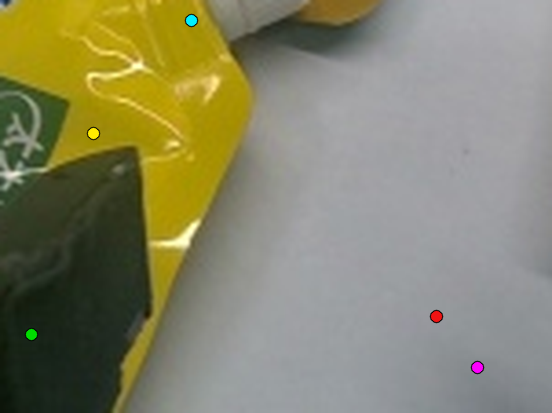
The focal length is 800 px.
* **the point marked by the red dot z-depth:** 5.8 in.
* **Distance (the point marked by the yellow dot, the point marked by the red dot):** 2.9 in.
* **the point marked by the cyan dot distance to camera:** 6.4 in.
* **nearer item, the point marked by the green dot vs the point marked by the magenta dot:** The point marked by the green dot.
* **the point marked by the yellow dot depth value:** 6.2 in.
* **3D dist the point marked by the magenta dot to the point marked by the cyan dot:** 3.5 in.
